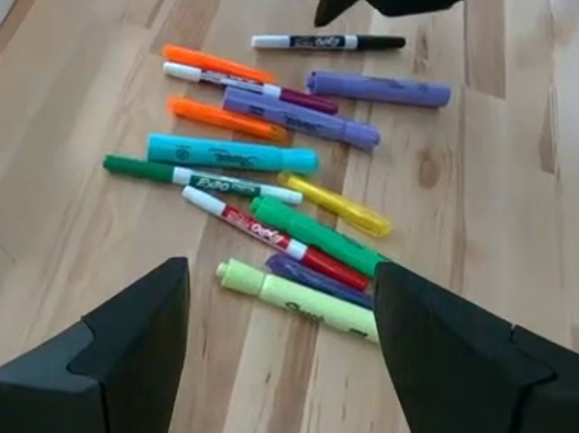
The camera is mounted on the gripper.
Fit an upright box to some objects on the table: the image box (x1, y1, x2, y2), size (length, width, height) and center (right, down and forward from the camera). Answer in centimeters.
1. purple highlighter: [306, 71, 452, 107]; [12.1, 1.6, 1.6]; [7.1, -10.1, 40.2] cm

